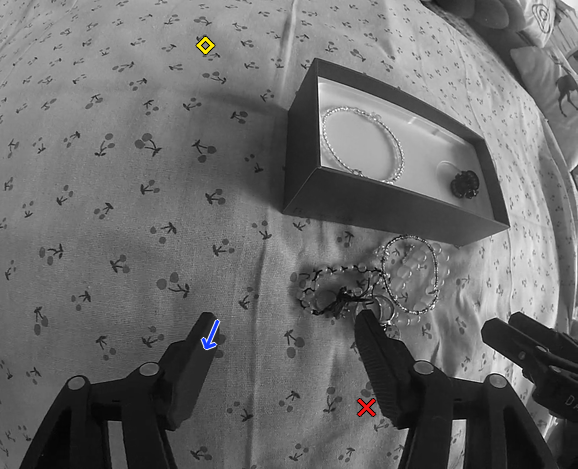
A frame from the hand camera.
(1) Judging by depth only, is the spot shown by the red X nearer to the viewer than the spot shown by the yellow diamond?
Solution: Yep.
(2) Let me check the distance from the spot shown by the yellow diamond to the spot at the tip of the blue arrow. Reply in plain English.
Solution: I'd say 229 mm.
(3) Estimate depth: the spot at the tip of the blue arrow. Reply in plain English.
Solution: Around 97 mm.
